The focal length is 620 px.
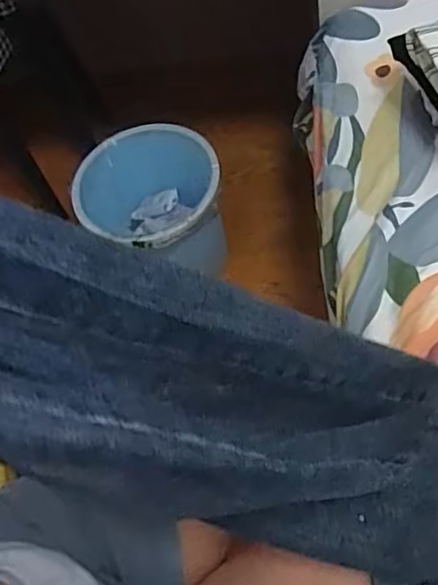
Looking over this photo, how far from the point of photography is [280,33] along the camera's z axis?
3.563 ft

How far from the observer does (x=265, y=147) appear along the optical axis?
1332 mm

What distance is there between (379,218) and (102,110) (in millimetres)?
897

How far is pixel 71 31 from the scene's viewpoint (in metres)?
1.136

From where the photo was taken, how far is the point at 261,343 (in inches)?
14.32

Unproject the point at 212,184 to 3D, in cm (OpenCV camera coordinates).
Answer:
(-0.8, -18.4, 102.9)

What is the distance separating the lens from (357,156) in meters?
0.694

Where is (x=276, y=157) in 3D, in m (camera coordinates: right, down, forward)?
(0.127, -0.298, 1.323)

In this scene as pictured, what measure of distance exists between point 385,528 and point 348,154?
40.8 cm

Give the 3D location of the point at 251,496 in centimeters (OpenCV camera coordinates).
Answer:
(1.9, 9.5, 32.9)

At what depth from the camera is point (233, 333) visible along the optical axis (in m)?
0.349

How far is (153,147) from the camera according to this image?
108.5cm

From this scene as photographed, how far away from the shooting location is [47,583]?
448 mm

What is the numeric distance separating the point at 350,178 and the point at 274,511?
37.8 centimetres

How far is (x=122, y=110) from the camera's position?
1.378 meters
